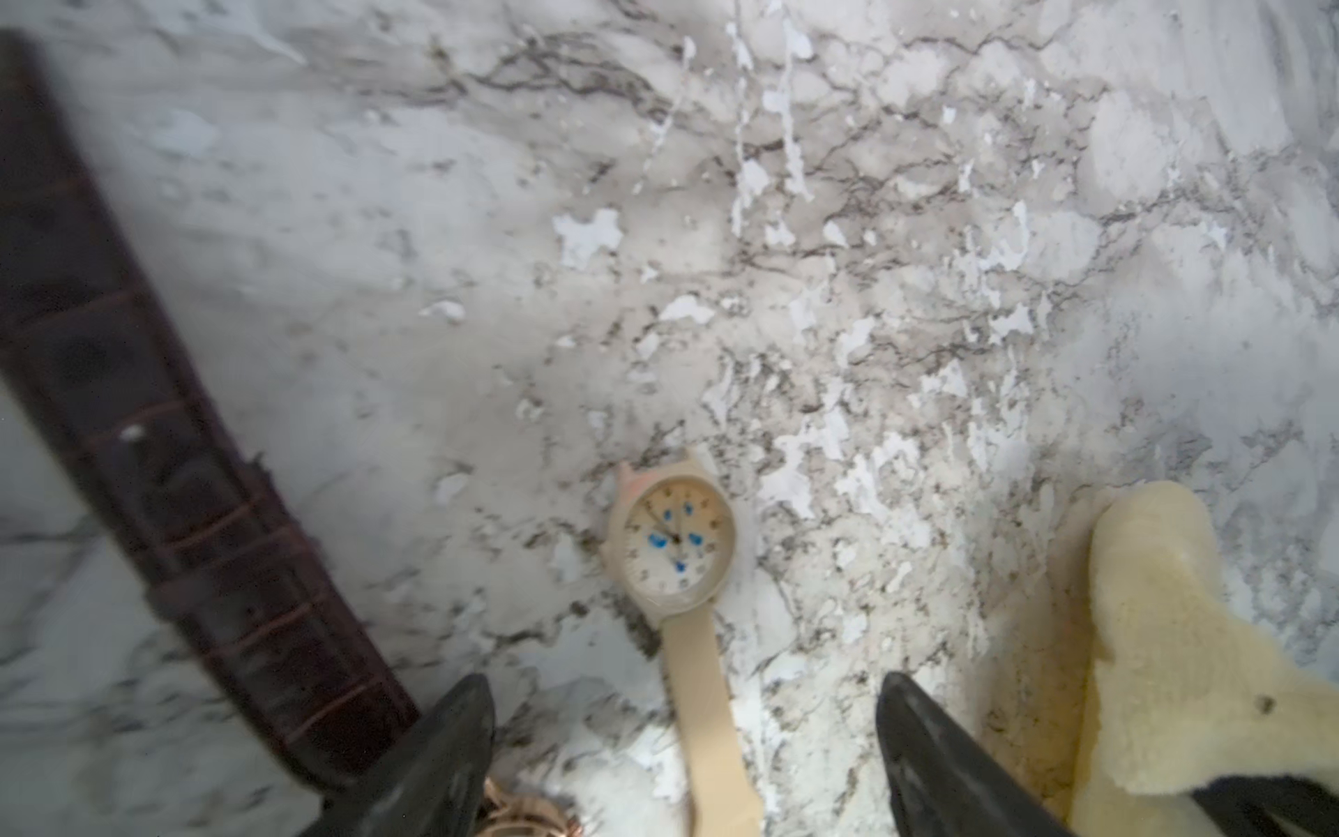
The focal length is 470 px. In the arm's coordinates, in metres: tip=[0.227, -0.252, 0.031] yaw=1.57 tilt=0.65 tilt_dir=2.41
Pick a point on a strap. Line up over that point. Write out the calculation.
Strap: at (714, 752)
Where the gripper would land: (637, 650)
Gap right in the picture ≈ 0.021 m
Gap up in the picture ≈ -0.030 m
Picture right, in the arm's axes = (cos(yaw), sin(yaw)) = (cos(1.57), sin(1.57)) = (0.001, 1.000)
Picture up, in the arm's axes = (-sin(yaw), cos(yaw)) = (-1.000, 0.001)
Move = gap right * picture right + gap up * picture up = 0.021 * (0.001, 1.000) + (-0.030) * (-1.000, 0.001) = (0.030, 0.021) m
Target = tip + move = (0.227, -0.252) + (0.030, 0.021) = (0.257, -0.231) m
Distance to move = sqrt(0.030^2 + 0.021^2) = 0.037 m
Lined up before moving (within 0.02 m)? 0.037 >= 0.02, so no
